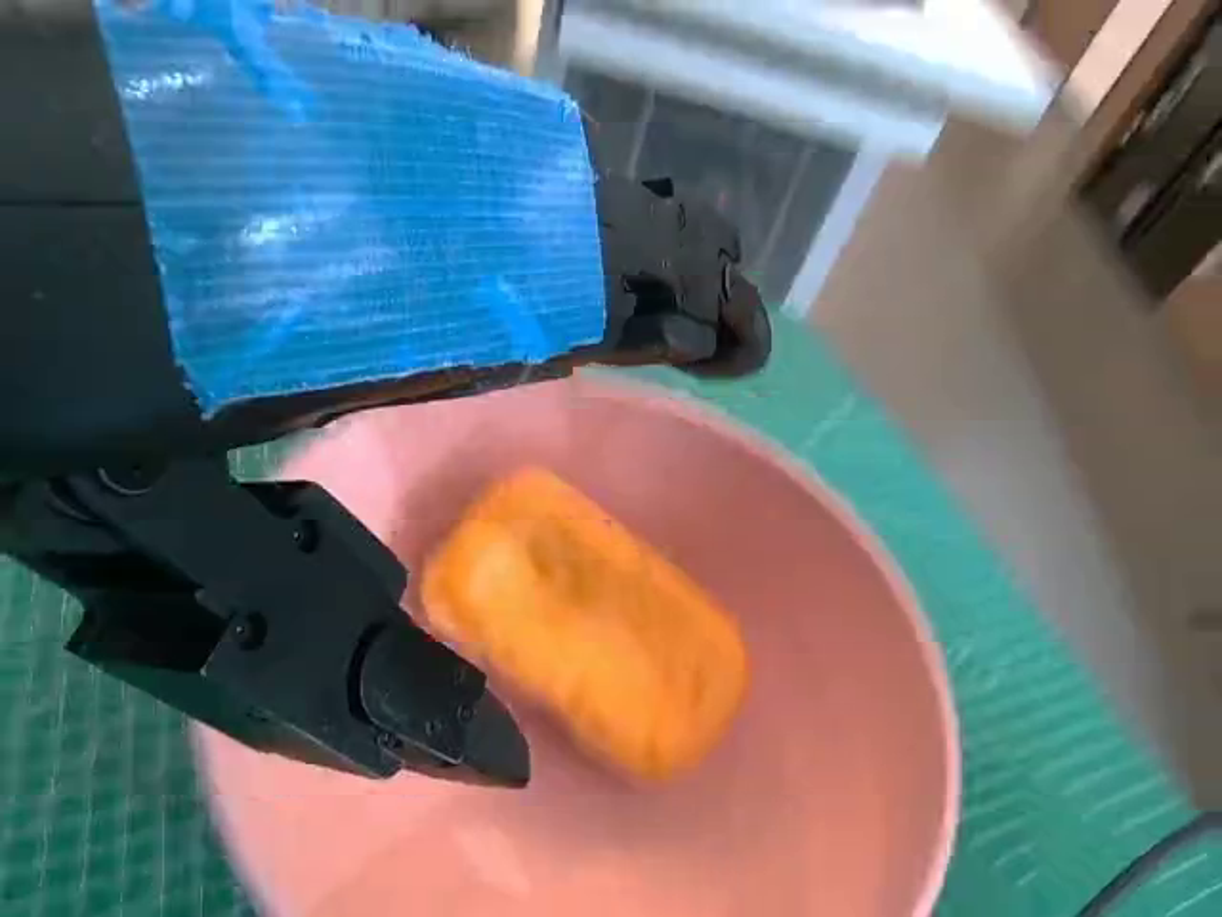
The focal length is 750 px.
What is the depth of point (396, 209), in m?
0.06
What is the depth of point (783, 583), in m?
0.27
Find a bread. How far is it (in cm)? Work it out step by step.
Position in the image: (583, 621)
Endpoints: (455, 524), (727, 732)
Span in pixels = √((727 − 455)² + (732 − 524)²) = 342 px
Actual span ≈ 11.5 cm
Distance from the camera = focal length × actual span / span in pixels = 750 × 11.5 / 342 = 25.2 cm
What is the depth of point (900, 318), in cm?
226.1
